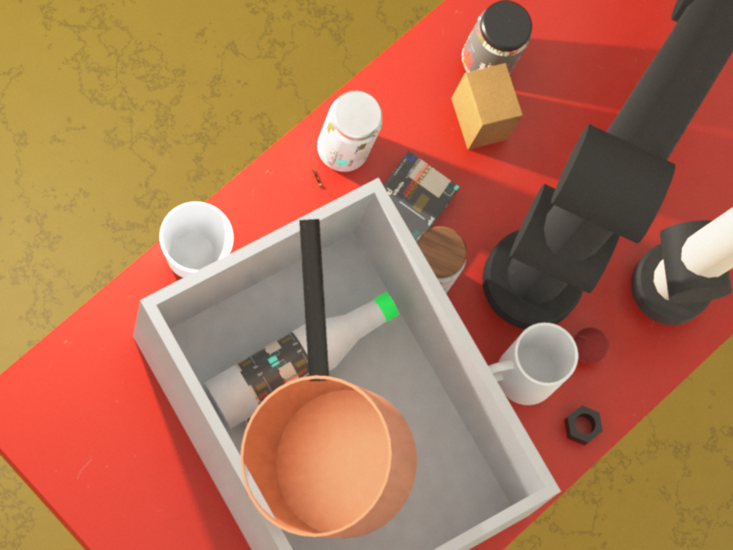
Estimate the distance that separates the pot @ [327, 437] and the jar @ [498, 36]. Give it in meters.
0.52 metres
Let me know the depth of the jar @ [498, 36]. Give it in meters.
2.73 metres
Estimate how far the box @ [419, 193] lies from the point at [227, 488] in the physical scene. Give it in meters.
0.43 metres
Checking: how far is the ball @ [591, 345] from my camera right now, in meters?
2.74 metres
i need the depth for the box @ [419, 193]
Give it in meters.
2.77 metres
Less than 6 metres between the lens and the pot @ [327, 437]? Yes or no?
yes
